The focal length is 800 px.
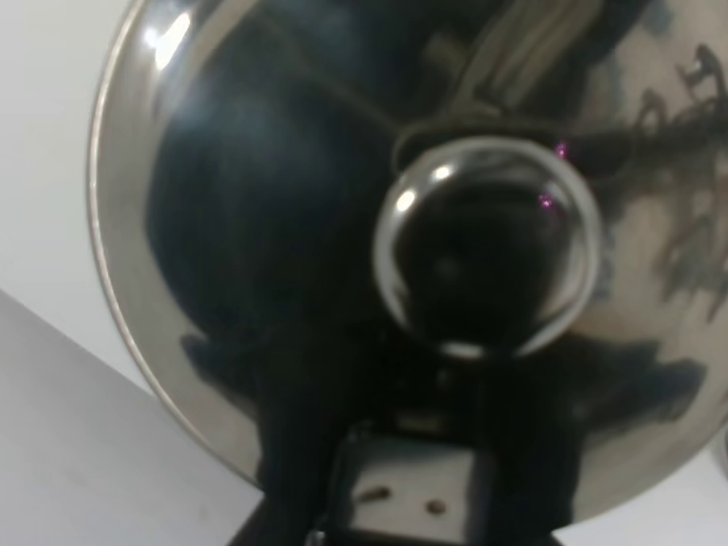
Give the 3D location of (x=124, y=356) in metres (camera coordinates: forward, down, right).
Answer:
(0.365, 0.038, -0.109)

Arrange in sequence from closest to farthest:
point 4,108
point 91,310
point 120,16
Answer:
point 120,16
point 4,108
point 91,310

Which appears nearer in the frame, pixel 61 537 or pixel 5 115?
pixel 5 115

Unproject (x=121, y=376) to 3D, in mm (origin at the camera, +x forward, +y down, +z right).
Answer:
(381, 49, -115)

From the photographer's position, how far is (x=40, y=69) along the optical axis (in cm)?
27.8

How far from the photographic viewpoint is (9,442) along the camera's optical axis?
37.6 centimetres

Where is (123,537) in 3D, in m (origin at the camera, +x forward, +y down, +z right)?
(0.364, 0.120, -0.109)

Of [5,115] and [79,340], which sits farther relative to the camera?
[79,340]

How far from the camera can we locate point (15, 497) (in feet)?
1.190

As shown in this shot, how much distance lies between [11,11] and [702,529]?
281mm

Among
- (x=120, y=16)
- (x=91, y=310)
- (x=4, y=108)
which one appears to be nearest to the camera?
(x=120, y=16)

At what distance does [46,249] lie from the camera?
0.343 m

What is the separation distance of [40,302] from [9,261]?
0.023 m

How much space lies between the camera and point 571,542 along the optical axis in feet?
0.957

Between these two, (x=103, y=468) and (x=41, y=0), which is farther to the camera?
(x=103, y=468)

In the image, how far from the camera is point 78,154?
0.295 m

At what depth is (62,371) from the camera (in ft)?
1.297

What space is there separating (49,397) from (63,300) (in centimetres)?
6.0

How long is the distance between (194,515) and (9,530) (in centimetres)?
7.9

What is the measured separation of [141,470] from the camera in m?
0.382

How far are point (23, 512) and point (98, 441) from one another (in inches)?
1.74

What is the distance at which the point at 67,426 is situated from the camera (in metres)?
0.386

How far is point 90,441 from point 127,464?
0.021 metres
